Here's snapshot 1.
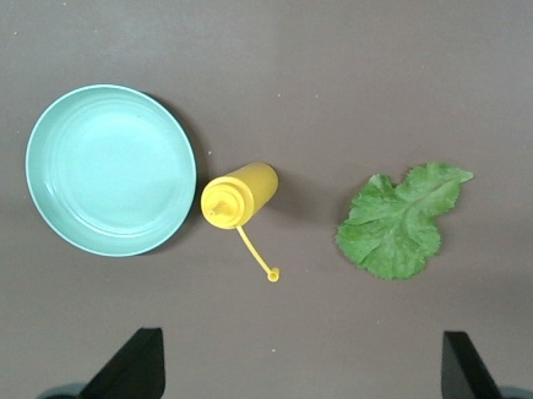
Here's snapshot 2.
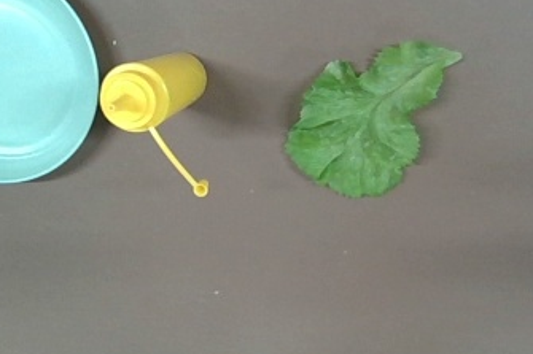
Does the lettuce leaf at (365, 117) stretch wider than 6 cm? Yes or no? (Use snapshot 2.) Yes.
